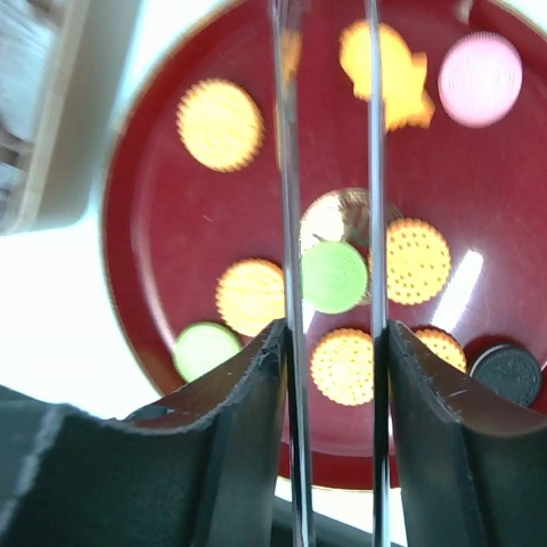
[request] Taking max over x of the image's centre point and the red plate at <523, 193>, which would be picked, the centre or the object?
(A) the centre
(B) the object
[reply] B
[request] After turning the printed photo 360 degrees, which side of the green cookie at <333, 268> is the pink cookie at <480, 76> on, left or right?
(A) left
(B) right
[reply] B
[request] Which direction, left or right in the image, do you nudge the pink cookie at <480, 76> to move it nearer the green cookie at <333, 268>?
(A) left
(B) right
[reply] A
